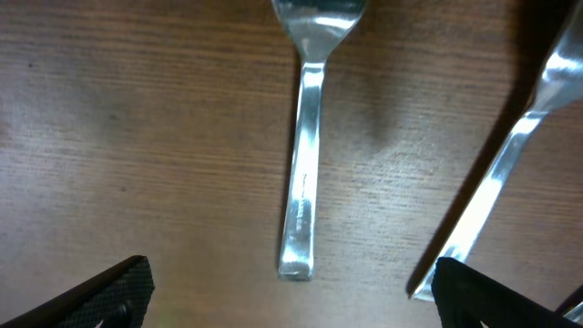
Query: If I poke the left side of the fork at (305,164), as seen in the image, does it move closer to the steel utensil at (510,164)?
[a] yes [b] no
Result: [a]
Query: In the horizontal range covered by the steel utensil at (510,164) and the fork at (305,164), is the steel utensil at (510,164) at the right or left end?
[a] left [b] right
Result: [b]
